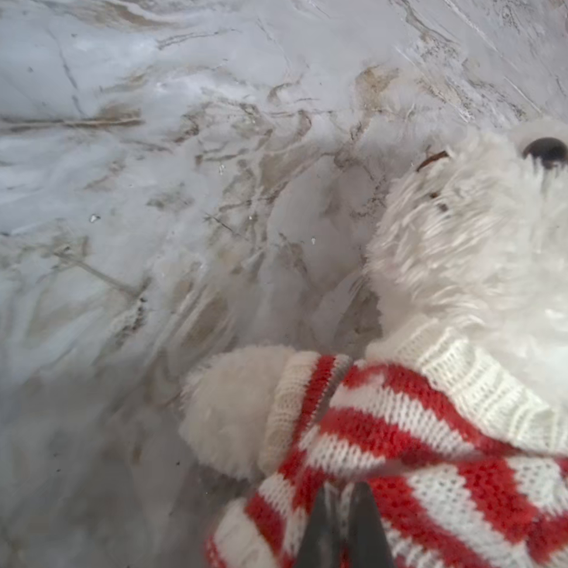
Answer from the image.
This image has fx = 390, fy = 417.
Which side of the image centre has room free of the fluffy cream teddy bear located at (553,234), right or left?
Left.
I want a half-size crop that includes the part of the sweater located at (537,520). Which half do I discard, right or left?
Left.
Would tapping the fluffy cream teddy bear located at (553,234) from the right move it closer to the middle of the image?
Yes.
